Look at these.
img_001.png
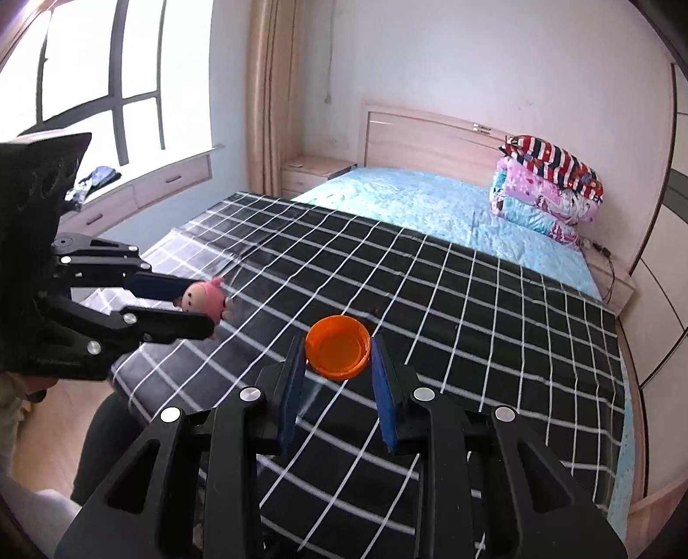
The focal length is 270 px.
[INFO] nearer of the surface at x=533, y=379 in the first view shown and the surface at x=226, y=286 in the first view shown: the surface at x=533, y=379 in the first view shown
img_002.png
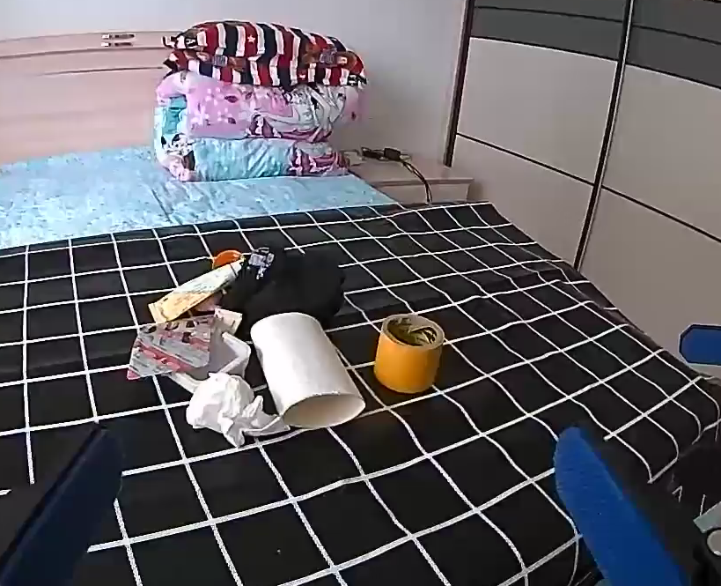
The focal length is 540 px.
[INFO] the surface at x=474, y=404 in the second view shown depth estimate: 39.1 centimetres
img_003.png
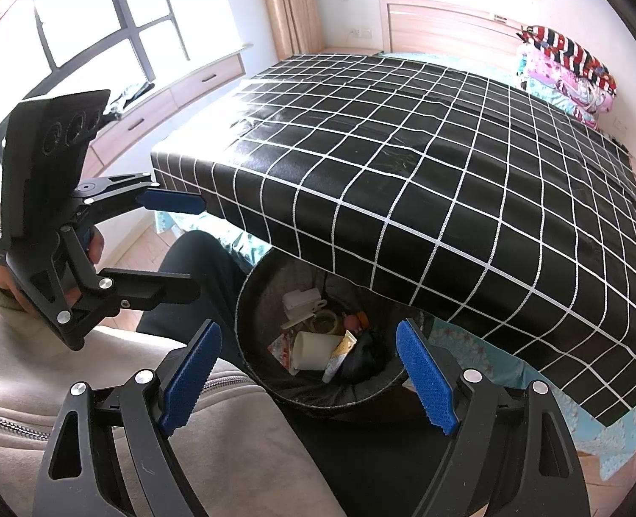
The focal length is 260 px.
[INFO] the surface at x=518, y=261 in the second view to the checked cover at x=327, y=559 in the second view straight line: 46.6 centimetres
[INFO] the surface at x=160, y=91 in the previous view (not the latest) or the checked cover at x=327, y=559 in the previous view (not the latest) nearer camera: the checked cover at x=327, y=559 in the previous view (not the latest)
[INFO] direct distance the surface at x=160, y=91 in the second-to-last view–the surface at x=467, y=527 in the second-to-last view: 187.9 centimetres
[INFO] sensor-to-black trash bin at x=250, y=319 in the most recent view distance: 34.0 centimetres
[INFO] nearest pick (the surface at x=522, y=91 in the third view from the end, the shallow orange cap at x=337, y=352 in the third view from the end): the shallow orange cap at x=337, y=352 in the third view from the end
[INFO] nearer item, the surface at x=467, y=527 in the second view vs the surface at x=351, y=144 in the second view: the surface at x=467, y=527 in the second view
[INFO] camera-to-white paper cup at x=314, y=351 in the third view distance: 36.9 centimetres
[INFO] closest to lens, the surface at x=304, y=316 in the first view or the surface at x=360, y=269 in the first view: the surface at x=304, y=316 in the first view
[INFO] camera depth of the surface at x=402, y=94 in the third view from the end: 155.6 centimetres
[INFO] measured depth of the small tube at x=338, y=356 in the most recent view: 36.0 centimetres
